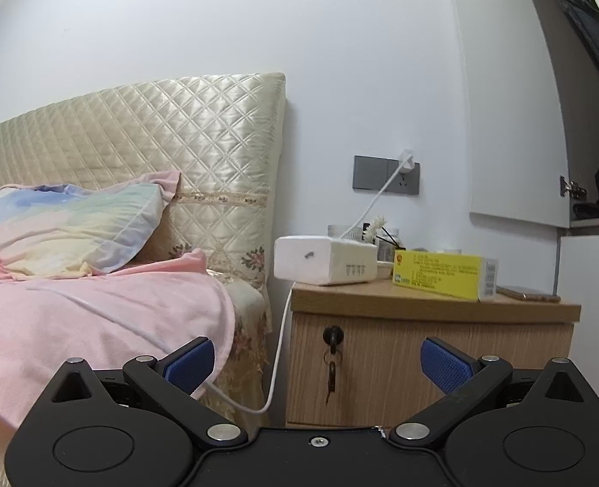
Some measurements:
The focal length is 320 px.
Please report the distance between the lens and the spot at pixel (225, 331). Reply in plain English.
Roughly 14.7 inches.

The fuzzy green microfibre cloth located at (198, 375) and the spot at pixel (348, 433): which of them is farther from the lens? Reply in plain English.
I can't see the fuzzy green microfibre cloth here.

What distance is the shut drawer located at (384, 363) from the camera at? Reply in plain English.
13.5 inches, roughly.

